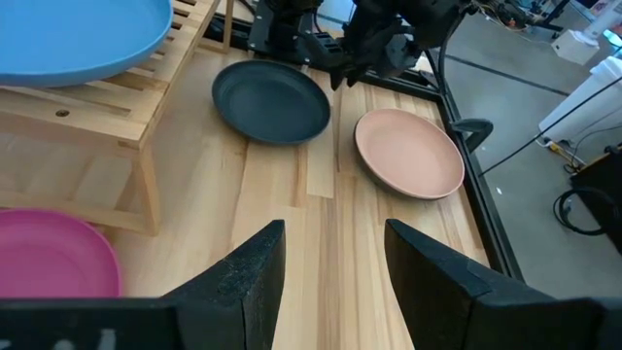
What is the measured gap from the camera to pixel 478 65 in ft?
9.526

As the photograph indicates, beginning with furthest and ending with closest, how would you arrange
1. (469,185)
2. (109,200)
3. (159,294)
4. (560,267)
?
1. (560,267)
2. (469,185)
3. (109,200)
4. (159,294)

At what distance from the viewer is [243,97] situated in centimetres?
52.5

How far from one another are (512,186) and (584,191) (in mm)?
441

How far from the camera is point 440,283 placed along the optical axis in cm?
7.0

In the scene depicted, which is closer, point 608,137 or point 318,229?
point 318,229

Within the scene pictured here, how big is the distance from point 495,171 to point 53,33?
230.4 centimetres

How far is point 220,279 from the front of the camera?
0.064 metres

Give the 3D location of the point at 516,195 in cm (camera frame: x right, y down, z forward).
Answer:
(131.5, 11.8, 197.4)

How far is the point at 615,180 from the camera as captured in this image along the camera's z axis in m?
1.917

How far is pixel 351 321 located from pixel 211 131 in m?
0.325

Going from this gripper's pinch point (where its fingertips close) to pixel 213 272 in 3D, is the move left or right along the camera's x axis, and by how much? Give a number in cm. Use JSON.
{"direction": "left", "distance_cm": 3.1}

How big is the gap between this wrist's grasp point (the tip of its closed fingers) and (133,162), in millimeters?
213

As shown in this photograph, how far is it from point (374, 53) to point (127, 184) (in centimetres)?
37.2

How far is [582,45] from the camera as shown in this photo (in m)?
3.463

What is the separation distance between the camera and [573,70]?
351.9 cm

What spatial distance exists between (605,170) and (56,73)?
106.00 inches

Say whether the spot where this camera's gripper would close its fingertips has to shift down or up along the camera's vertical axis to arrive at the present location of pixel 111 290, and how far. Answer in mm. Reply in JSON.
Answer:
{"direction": "down", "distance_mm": 90}

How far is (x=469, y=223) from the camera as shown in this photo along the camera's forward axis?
0.517 metres

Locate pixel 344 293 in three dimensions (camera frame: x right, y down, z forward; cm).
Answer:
(4.4, 14.3, 38.7)

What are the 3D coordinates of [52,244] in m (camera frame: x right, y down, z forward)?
(-0.260, 0.068, 0.317)

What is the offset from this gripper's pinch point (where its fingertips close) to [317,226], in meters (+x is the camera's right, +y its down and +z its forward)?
(0.001, 0.048, 0.321)

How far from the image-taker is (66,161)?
38.1 cm

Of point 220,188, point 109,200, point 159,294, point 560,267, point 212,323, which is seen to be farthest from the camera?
point 560,267

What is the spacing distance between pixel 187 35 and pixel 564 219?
93.33 inches
